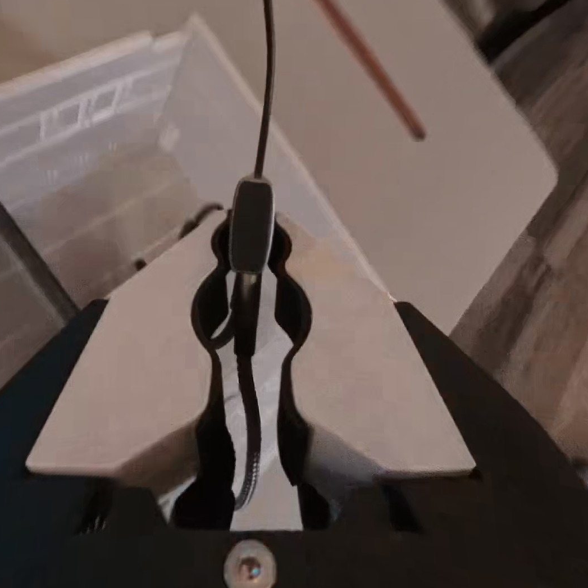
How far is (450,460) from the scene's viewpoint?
0.229 feet

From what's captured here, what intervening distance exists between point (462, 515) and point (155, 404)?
4.7cm

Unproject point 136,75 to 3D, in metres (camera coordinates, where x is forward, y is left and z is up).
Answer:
(0.240, 0.091, 0.125)

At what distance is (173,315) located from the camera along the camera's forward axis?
3.57 inches

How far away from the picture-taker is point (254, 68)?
377 mm

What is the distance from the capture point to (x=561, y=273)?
1751 mm

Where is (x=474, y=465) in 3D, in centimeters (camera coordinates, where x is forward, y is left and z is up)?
(7.0, -2.5, -2.4)

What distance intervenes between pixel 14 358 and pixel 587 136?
7.772 ft

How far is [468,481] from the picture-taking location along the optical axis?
6.8 cm

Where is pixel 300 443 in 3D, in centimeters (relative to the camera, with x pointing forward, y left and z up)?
(7.4, 0.0, -2.3)

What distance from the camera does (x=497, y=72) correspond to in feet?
5.834

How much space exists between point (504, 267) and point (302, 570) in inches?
66.86

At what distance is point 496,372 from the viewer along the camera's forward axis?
4.918 feet

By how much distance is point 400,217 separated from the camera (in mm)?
435

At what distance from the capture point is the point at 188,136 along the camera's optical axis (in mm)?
303

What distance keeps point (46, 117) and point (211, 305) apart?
186 millimetres
